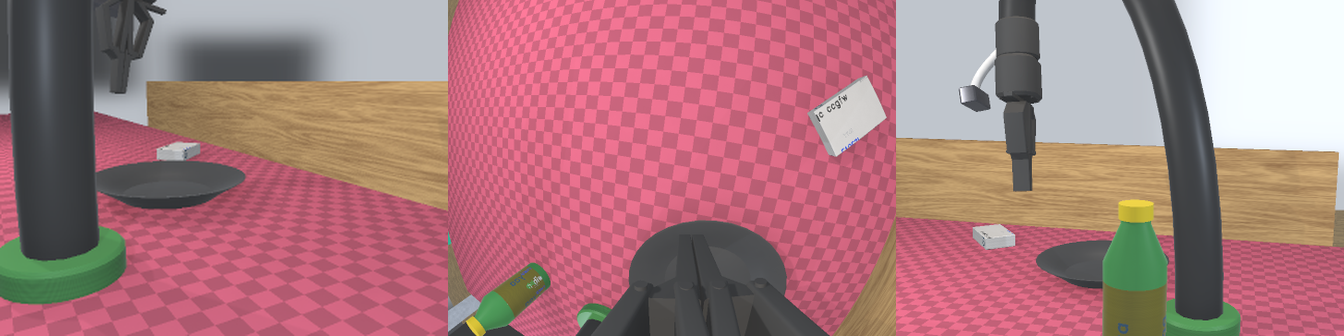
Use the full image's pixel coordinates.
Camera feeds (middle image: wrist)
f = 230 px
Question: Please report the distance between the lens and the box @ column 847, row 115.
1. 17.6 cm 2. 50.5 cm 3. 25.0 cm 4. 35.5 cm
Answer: 1

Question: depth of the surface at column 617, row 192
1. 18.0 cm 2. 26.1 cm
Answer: 2

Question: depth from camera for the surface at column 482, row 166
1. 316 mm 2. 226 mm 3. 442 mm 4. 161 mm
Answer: 1

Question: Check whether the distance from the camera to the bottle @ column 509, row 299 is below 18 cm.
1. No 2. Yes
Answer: 1

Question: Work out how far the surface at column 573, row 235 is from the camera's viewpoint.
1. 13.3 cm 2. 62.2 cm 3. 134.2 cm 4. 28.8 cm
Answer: 4

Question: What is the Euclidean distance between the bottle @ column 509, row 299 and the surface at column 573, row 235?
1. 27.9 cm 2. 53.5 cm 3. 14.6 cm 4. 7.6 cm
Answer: 3

